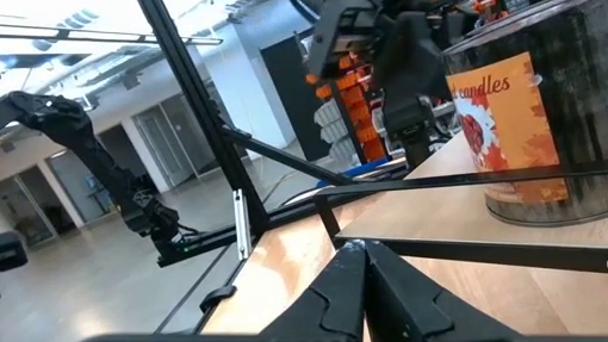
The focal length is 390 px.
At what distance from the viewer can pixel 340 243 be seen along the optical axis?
0.261 m

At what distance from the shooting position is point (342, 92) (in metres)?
3.195

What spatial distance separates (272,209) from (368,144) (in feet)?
7.938

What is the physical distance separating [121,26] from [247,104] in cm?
167.9

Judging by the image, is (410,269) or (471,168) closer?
(410,269)

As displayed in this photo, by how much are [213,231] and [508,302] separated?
0.738 metres

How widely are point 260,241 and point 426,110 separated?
1.404ft

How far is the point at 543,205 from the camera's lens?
168 millimetres

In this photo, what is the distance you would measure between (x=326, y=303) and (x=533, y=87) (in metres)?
0.139

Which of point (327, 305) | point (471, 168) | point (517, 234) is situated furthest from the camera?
point (471, 168)

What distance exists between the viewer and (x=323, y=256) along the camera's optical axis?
0.602 metres

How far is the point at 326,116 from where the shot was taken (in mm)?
3376

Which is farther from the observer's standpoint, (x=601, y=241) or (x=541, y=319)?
(x=541, y=319)

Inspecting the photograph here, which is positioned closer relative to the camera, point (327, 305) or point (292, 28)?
point (327, 305)

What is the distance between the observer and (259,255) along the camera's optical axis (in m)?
0.742

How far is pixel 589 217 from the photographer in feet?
0.523

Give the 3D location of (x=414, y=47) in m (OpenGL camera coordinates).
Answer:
(0.083, 0.093, -0.290)

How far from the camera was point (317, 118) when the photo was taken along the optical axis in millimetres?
3444

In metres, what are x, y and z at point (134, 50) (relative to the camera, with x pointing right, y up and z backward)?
(-2.131, 1.510, -4.998)

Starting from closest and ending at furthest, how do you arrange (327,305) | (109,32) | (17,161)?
(327,305) → (109,32) → (17,161)

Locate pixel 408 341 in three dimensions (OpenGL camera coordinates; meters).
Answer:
(0.018, -0.029, -0.063)

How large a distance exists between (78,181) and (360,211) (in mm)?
5536

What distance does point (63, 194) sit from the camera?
16.942 ft
